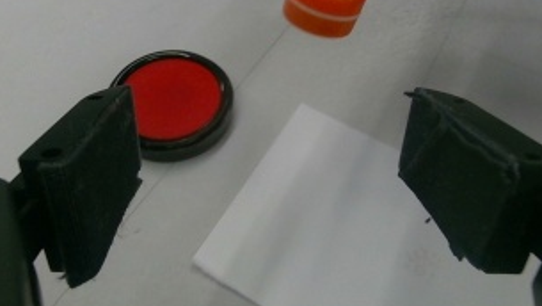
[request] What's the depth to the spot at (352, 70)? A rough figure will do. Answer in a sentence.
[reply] Seen from the camera, the spot at (352, 70) lies at a depth of 241mm.
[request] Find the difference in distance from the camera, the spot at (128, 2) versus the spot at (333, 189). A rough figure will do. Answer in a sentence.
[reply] The spot at (128, 2) is farther from the camera than the spot at (333, 189) by 63mm.
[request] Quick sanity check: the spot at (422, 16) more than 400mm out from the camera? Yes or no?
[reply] no
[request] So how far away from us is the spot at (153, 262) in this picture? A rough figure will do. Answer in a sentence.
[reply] The spot at (153, 262) sits 171mm from the camera.
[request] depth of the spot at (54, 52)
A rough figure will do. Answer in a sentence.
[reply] The camera's distance to the spot at (54, 52) comes out to 232mm.
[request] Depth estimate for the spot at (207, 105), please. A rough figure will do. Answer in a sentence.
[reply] The camera depth at the spot at (207, 105) is 204mm.
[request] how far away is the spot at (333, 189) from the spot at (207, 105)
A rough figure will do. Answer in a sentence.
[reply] The Euclidean distance from the spot at (207, 105) to the spot at (333, 189) measures 79mm.
